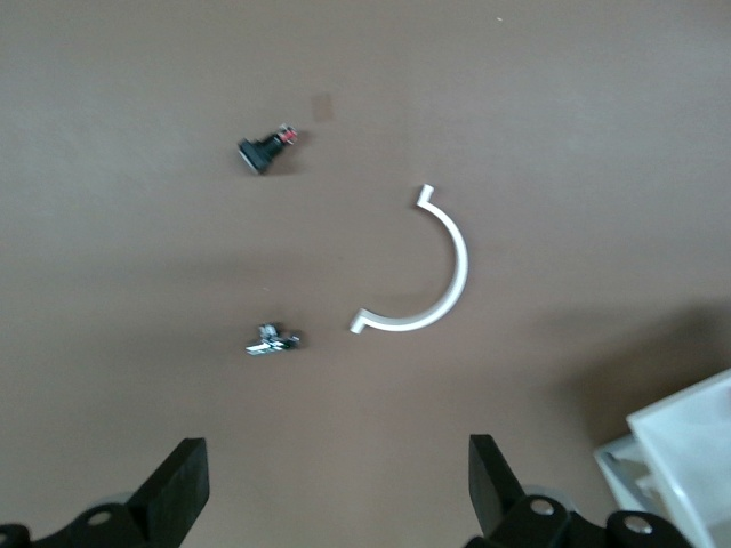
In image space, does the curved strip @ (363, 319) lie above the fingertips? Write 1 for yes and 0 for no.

1

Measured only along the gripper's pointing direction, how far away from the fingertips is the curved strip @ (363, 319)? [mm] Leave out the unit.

374

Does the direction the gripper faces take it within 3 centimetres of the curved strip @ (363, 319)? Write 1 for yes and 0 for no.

1

